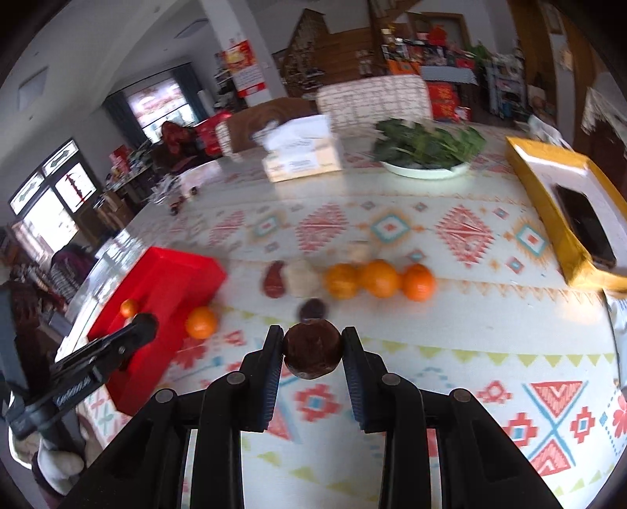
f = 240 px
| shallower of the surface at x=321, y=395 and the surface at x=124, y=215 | The surface at x=321, y=395 |
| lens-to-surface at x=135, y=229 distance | 0.662 meters |
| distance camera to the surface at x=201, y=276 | 0.271 meters |
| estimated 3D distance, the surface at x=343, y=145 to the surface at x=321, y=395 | 0.515 meters |
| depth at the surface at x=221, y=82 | 4.864 meters |
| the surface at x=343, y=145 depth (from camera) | 0.503 meters |
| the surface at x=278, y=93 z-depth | 2.173 meters |
